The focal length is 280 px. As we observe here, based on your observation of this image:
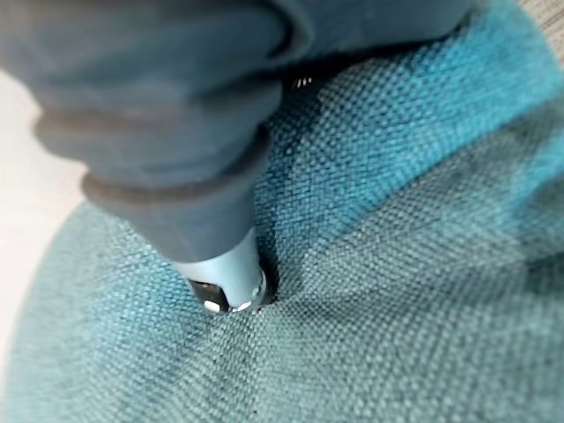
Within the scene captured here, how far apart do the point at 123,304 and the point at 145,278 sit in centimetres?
1.2

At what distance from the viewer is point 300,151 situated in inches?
2.53

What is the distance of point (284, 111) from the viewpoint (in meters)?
0.067

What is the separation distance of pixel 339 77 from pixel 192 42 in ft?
0.156

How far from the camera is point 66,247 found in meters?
0.123

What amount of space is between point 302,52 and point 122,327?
0.302ft

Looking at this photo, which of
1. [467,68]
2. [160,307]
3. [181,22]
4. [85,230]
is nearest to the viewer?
[181,22]

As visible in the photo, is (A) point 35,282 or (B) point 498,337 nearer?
(B) point 498,337

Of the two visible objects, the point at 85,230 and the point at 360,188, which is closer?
the point at 360,188

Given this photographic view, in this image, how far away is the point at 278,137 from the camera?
0.217ft

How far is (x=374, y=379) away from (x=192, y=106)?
2.08 inches

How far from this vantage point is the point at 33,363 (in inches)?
4.14

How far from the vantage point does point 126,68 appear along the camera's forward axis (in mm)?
32

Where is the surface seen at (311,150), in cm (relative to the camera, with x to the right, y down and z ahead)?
(1.0, -1.7, 6.4)

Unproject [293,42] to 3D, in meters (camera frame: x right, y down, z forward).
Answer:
(0.004, -0.030, 0.046)

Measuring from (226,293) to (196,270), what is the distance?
14 millimetres

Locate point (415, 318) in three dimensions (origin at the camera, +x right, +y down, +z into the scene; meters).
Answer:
(0.025, 0.016, 0.047)

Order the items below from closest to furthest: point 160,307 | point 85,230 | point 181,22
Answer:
point 181,22
point 160,307
point 85,230

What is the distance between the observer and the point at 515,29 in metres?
0.053

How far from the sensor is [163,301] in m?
0.085

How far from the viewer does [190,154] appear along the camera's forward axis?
0.136 feet
